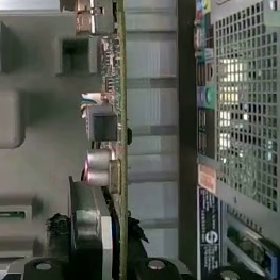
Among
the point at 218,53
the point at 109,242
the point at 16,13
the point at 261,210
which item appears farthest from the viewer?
the point at 16,13

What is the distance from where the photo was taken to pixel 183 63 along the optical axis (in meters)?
0.34

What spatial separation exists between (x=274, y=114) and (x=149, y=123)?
145 millimetres

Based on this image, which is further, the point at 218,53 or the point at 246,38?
the point at 218,53

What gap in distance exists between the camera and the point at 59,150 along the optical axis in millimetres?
342

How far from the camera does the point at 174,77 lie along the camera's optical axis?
357 millimetres

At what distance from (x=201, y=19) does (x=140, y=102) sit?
8.3 centimetres

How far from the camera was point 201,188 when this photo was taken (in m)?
0.35

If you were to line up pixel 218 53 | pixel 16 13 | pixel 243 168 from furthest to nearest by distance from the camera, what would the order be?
pixel 16 13 > pixel 218 53 > pixel 243 168

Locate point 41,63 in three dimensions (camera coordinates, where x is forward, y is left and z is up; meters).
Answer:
(0.331, 0.080, 0.062)

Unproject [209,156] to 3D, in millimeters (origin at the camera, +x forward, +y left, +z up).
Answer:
(324, -50, -11)

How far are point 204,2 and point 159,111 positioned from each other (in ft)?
0.31

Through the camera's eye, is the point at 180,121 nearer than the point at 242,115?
No

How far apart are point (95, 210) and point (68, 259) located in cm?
1.7

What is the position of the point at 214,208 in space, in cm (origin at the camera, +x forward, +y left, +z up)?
(35.8, -5.9, -5.5)

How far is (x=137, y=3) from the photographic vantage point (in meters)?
0.35

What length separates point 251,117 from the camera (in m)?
0.25

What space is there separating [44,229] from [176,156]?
12.6 centimetres

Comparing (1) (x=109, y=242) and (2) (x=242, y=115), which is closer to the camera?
(1) (x=109, y=242)

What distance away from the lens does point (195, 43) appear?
332 millimetres

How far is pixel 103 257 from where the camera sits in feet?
0.40

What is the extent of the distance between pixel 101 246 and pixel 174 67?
0.26 metres

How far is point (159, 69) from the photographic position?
0.35 metres
